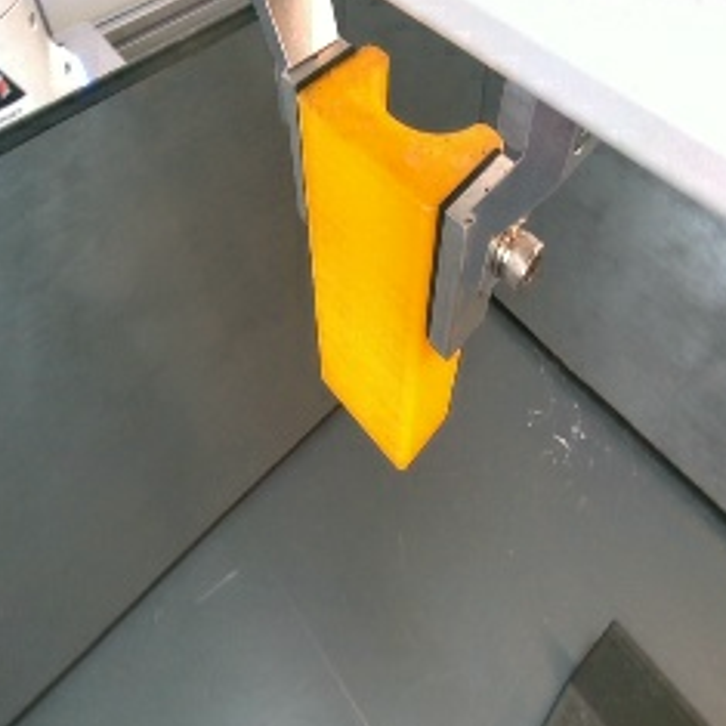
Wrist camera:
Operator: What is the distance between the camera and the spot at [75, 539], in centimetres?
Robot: Around 28.8 cm.
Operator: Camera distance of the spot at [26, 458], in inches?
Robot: Around 10.7 in.
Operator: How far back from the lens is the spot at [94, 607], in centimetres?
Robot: Around 29.6 cm.
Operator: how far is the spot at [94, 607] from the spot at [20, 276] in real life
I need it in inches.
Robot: Around 6.1 in.
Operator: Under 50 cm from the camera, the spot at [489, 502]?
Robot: Yep.
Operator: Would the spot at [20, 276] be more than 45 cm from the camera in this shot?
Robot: Nope.
